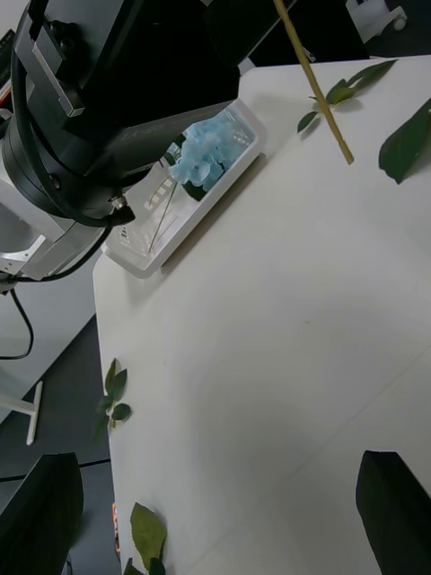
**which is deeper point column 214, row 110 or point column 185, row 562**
Point column 185, row 562

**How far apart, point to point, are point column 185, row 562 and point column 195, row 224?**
About 509 millimeters

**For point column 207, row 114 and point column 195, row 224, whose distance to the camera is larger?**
Point column 195, row 224

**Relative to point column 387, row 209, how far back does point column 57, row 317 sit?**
About 2390 millimeters

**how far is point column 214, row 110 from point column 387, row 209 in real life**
About 272 millimeters

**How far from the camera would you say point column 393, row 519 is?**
About 77 millimeters

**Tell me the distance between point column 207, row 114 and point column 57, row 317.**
About 2871 millimeters

